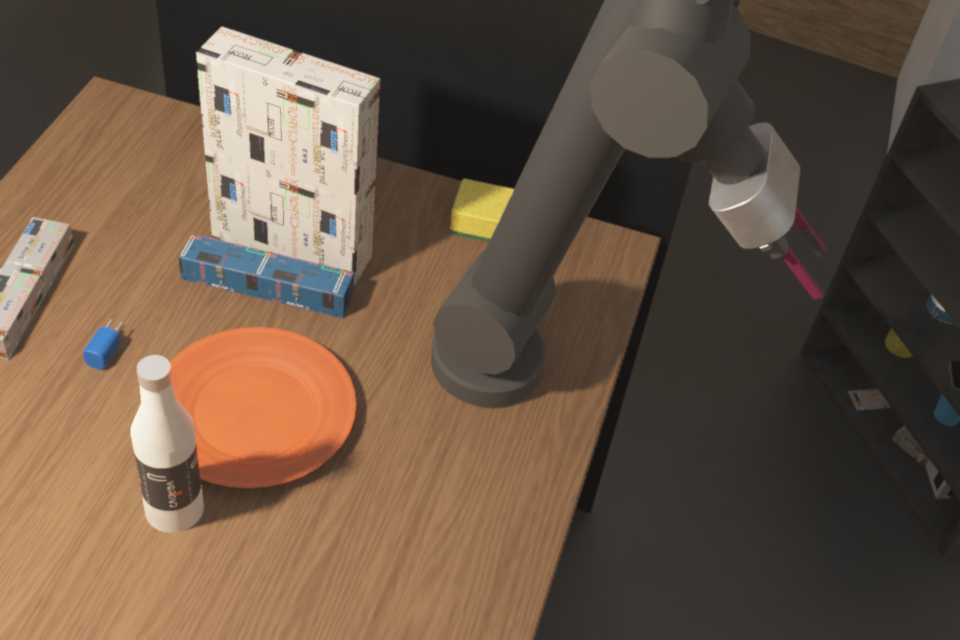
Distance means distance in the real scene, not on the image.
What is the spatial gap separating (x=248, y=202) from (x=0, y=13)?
2.259 m

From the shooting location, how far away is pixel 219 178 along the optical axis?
1.513 meters

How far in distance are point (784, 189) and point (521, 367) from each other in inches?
17.77

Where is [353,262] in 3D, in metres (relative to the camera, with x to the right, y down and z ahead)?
(-0.154, -0.070, 1.525)

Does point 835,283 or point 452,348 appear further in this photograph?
point 835,283

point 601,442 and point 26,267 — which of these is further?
point 601,442

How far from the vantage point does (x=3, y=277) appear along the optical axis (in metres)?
1.465

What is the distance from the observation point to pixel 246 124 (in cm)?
143.3

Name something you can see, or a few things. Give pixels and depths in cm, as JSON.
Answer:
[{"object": "bottle", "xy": [165, 451], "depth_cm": 120.0}]

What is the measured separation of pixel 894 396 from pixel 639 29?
176.9cm

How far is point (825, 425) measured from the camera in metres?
2.721

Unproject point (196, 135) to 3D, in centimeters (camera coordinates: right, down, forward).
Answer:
(-38.8, -25.3, 172.2)

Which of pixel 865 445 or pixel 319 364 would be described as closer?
pixel 319 364

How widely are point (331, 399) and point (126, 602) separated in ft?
1.045

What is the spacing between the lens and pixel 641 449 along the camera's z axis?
8.626ft

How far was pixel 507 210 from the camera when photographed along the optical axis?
1.285m

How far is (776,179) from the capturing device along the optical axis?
108.7 centimetres

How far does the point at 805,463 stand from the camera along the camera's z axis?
2646mm
